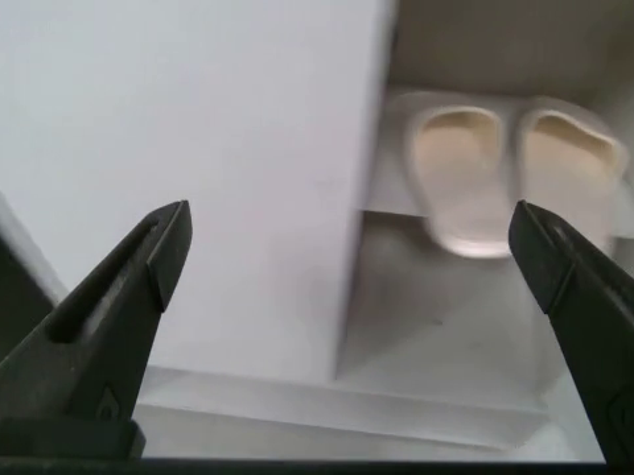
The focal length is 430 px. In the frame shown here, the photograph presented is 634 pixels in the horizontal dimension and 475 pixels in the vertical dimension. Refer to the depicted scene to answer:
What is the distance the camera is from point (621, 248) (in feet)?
1.332

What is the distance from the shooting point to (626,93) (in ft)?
1.438

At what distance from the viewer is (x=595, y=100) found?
493mm

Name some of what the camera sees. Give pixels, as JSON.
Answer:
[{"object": "cream slippers", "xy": [525, 166]}]

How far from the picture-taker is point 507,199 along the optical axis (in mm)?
378
